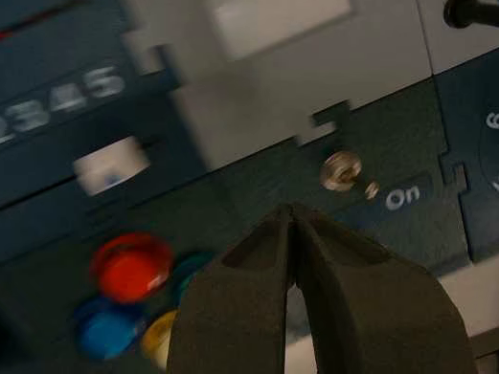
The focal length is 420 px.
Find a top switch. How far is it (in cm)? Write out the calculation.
Position in the image: (342, 172)
Endpoints: (347, 190), (356, 154)
Apparent size = √((356 - 347)² + (190 - 154)²) = 37 px
Physical size ≈ 1.7 cm
Distance = focal length × physical size / apparent size = 420 × 1.7 / 37 = 19.3 cm
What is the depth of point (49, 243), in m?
0.17
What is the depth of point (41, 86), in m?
0.15
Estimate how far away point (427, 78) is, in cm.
17.2
